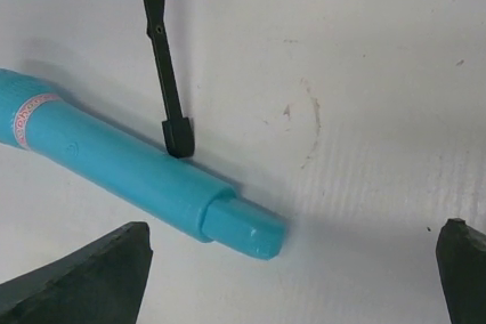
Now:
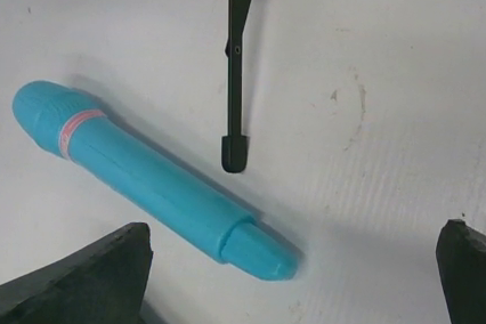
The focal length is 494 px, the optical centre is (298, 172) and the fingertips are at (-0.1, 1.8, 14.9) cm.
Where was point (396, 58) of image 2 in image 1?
[349, 69]
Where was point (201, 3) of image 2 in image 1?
[126, 7]
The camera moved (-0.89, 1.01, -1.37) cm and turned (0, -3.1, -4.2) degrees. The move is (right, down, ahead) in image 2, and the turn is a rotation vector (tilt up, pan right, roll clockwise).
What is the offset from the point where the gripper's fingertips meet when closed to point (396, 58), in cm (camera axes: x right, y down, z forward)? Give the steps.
Same point in image 1: (349, 69)
Lens distortion: small
Without the rotation = (349, 69) rotated by (0, 3.1, 4.2) degrees = (384, 73)
Parallax in y = 73 - 58 = 15 px
Pixels from centre = 73 - 172 = -99 px
Depth = (focal length * move down - pixels from centre * move ahead) / parallax = (494 * 1.01 - (-99) * (-1.37)) / 15 = (498.94 - 135.63) / 15 = 363.31 / 15 = 24.2 cm
Right of the camera = (x - centre x) * depth / focal length = (396 - 298) * 24.2 / 494 = 4.8 cm
Down from the camera = (y - centre y) * depth / focal length = (58 - 172) * 24.2 / 494 = -5.6 cm
Offset = (right, down, depth) - fingertips = (4.8, -5.6, 24.2) - (-0.1, 1.8, 14.9) = (4.9, -7.4, 9.3) cm
Between the fingers? no
